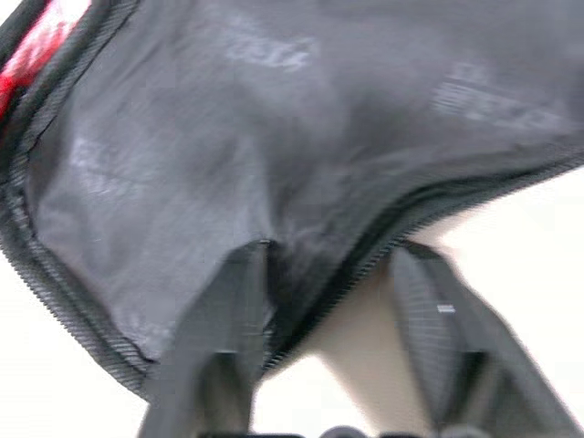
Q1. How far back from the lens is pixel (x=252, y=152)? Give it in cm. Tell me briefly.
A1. Pixel (x=252, y=152) lies at roughly 11.3 cm from the camera.

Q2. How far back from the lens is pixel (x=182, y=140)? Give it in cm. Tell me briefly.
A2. Pixel (x=182, y=140) lies at roughly 12.0 cm from the camera.

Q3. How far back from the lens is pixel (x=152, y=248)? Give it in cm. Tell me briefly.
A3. Pixel (x=152, y=248) lies at roughly 11.5 cm from the camera.

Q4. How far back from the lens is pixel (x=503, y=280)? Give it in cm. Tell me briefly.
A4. Pixel (x=503, y=280) lies at roughly 9.8 cm from the camera.

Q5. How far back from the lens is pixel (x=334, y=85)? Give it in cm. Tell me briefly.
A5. Pixel (x=334, y=85) lies at roughly 11.3 cm from the camera.

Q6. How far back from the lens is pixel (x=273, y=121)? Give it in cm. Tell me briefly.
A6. Pixel (x=273, y=121) lies at roughly 11.3 cm from the camera.

